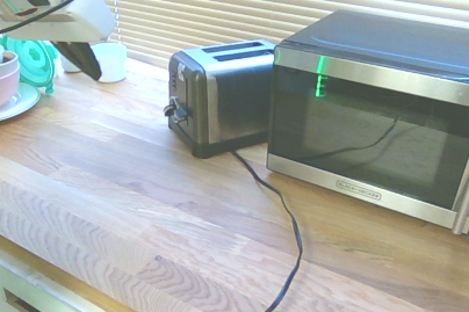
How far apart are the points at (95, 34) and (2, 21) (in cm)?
16.1
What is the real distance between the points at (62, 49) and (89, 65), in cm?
4.6
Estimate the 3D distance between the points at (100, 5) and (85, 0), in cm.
2.3
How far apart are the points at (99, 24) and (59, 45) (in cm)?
11.8
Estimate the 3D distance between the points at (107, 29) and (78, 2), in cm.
5.2
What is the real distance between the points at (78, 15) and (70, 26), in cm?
4.4
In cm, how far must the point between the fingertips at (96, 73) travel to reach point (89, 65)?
3.4
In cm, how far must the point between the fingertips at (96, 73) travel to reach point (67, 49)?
7.1
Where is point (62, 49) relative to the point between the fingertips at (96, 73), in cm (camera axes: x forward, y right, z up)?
-5.5, -3.6, 2.7
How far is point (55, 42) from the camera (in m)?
0.671
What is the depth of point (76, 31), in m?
0.613
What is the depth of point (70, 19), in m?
0.593
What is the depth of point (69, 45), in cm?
66.6
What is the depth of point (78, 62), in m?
0.700
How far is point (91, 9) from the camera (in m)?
0.577
